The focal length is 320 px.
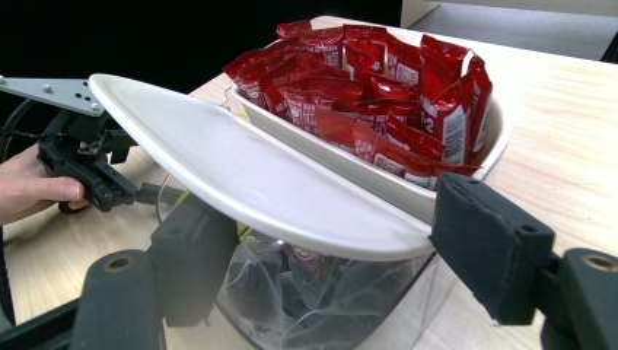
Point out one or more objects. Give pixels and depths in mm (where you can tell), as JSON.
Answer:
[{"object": "white tray", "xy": [496, 137], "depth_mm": 138}, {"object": "lid", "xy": [241, 175]}]

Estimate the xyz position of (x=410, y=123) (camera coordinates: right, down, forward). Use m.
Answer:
(0.045, -0.023, 0.140)

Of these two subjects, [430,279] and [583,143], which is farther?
[583,143]

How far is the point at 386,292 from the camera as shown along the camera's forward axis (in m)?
0.128

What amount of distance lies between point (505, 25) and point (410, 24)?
459 mm

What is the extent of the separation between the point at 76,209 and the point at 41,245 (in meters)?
0.049

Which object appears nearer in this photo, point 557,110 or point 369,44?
point 369,44

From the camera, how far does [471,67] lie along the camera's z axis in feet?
0.456

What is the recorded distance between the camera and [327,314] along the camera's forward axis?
14.2 centimetres

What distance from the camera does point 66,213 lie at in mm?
371

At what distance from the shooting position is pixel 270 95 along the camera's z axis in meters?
0.178

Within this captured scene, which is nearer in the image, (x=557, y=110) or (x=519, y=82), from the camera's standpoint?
(x=557, y=110)

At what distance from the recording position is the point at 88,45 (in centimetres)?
69.9

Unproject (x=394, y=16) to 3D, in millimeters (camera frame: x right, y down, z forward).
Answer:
(366, -673, 1345)

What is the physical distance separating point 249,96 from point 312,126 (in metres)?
0.055

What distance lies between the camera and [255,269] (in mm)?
166

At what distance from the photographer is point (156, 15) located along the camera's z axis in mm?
764

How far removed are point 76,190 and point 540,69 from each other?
0.505 meters
